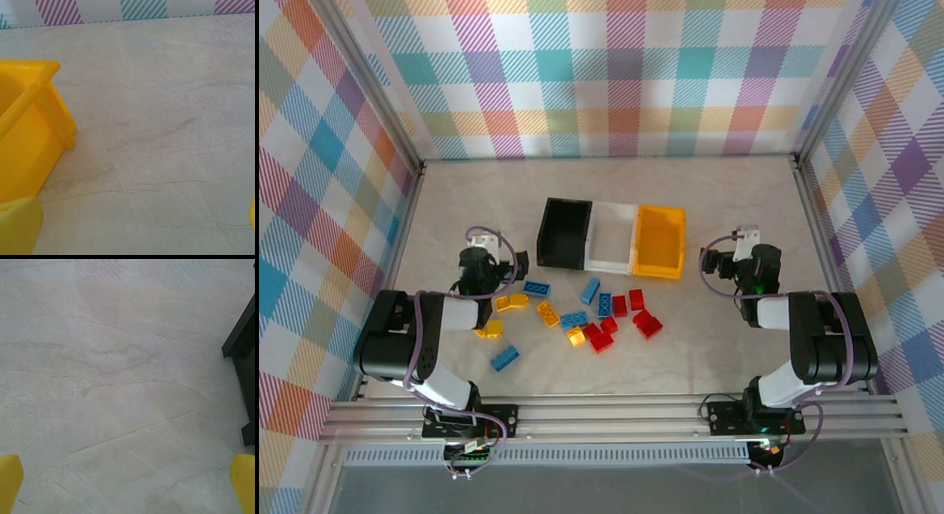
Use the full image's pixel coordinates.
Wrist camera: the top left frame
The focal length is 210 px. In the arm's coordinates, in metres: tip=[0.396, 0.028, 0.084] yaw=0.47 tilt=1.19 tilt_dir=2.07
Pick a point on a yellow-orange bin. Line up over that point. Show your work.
Yellow-orange bin: pixel (11, 127)
Going straight down, the gripper lands at: (155, 245)
Error right in the picture ~ -0.086 m
Error up in the picture ~ 0.056 m
Picture right, in the arm's axes = (cos(yaw), sin(yaw)) = (cos(0.47), sin(0.47)) = (0.892, 0.453)
Picture up, in the arm's axes = (-sin(yaw), cos(yaw)) = (-0.453, 0.892)
Move = error right * picture right + error up * picture up = -0.086 * (0.892, 0.453) + 0.056 * (-0.453, 0.892) = (-0.102, 0.011) m
Goal = tip + move = (0.396, 0.028) + (-0.102, 0.011) = (0.294, 0.039) m
Distance to move = sqrt((-0.102)**2 + 0.011**2) = 0.103 m
Lined up to begin with (within 0.02 m)? 0.103 >= 0.02, so no
